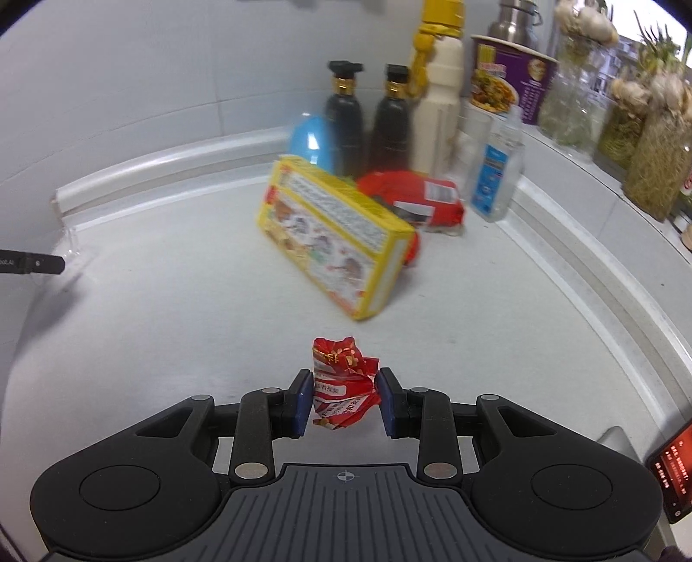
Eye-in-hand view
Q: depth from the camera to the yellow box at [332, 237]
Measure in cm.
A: 23.3 centimetres.
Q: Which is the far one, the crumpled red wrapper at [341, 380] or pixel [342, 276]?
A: Pixel [342, 276].
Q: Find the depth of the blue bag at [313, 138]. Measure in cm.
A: 30.7 centimetres.
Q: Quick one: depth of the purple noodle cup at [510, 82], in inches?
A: 11.9 inches.
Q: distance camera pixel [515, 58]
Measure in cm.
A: 27.3 centimetres.
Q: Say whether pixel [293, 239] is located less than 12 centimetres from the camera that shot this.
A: Nope.
